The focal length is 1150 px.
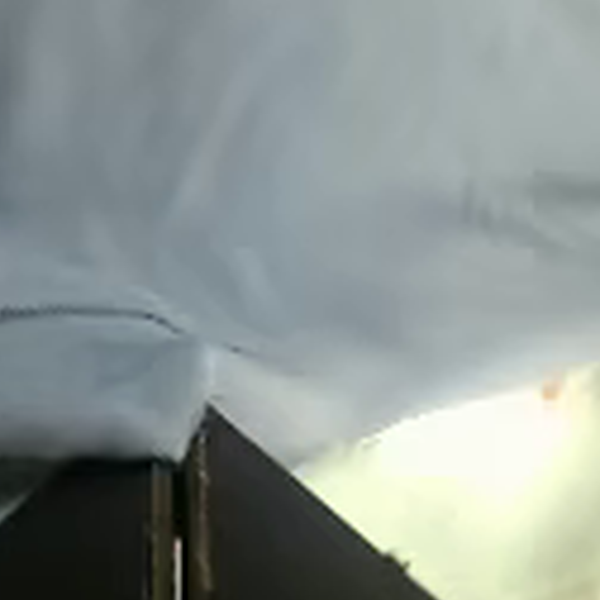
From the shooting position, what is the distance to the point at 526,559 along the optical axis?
0.54 meters

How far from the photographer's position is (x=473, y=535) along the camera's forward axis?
1.599ft

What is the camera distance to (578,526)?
58.3 centimetres

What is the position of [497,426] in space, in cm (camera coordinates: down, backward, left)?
(5.0, -46.5, -7.8)

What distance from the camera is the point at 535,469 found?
51.3 cm

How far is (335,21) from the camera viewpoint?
29.7 cm

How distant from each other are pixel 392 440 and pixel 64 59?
0.21m

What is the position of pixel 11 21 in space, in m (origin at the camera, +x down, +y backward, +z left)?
(-0.055, -0.220, 0.057)

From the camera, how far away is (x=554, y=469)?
53.2 centimetres

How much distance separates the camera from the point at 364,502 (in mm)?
404

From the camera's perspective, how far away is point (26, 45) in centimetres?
22.5

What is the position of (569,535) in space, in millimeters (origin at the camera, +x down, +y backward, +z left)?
(115, -579, -131)

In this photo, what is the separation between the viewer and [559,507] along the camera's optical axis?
1.817 ft
